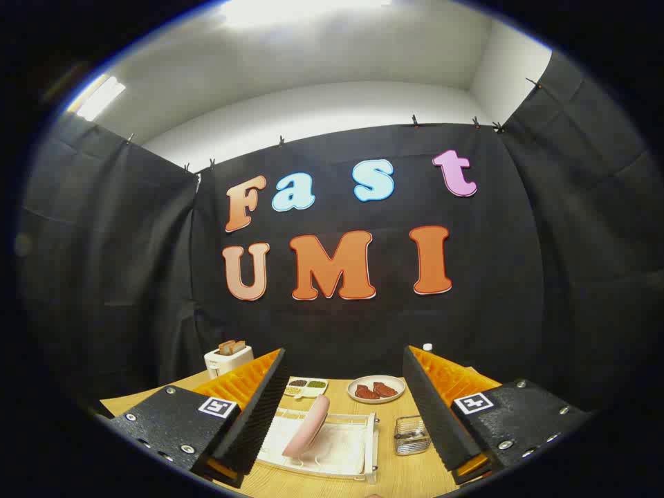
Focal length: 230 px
Next, the distance between the surface at (457, 254) and the toaster seen at (228, 358).
[A] 154.7 cm [B] 93.1 cm
[B] 93.1 cm
I want to know how far the toaster seen at (228, 358) is from the camera.
[A] 30.5 cm [B] 60.4 cm [C] 119.6 cm
[B] 60.4 cm
What is the range offset of the surface at (171, 139) behind the divided tray seen at (305, 387)?
[A] 134.8 cm [B] 222.7 cm
[A] 134.8 cm
I'm trying to tell which is farther from the camera, the surface at (349, 118) or the surface at (216, 321).
[A] the surface at (216, 321) [B] the surface at (349, 118)
[B] the surface at (349, 118)
Report the depth value at the surface at (457, 254).
[A] 18.8 cm [B] 38.3 cm [C] 78.4 cm
[C] 78.4 cm
